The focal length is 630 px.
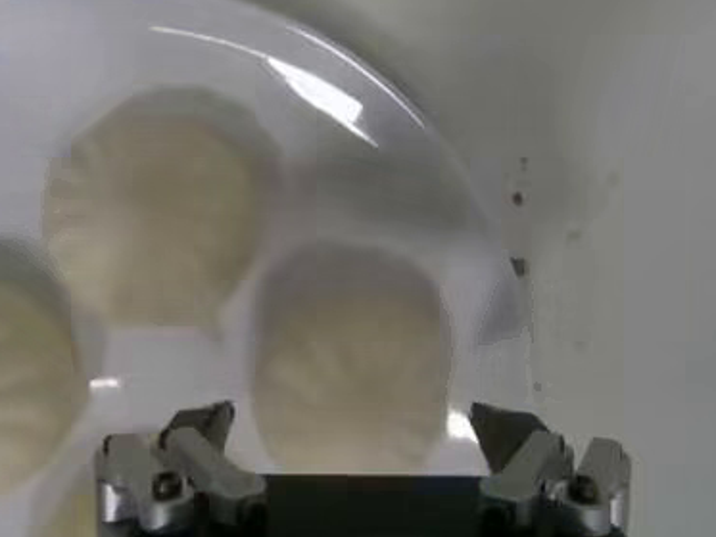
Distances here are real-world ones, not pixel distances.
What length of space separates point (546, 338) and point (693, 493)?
105 mm

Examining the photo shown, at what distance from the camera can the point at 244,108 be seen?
0.230m

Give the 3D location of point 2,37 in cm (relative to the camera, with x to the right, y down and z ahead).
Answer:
(-12.1, -7.9, 20.7)

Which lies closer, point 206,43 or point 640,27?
point 206,43

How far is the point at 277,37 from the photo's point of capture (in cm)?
22.1

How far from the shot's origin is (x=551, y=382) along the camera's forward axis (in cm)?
27.3

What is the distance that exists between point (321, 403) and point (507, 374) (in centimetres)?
7.7

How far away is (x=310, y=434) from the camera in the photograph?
25.2cm

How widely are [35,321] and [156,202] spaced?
0.063 meters

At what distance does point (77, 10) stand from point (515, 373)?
21.2cm

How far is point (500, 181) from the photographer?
0.885 feet

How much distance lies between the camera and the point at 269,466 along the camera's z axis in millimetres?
260

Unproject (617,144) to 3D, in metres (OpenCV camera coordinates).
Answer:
(0.113, -0.054, 0.281)

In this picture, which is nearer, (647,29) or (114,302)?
(114,302)

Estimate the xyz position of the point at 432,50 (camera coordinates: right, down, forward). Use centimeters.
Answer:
(3.1, -9.0, 26.3)

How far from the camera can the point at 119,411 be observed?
0.774ft

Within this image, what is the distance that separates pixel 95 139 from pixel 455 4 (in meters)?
0.156

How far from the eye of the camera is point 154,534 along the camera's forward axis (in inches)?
5.42

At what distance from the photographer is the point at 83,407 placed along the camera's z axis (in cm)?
23.3

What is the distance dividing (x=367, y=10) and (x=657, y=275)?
17.1 cm

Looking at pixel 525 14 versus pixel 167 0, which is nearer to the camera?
pixel 167 0
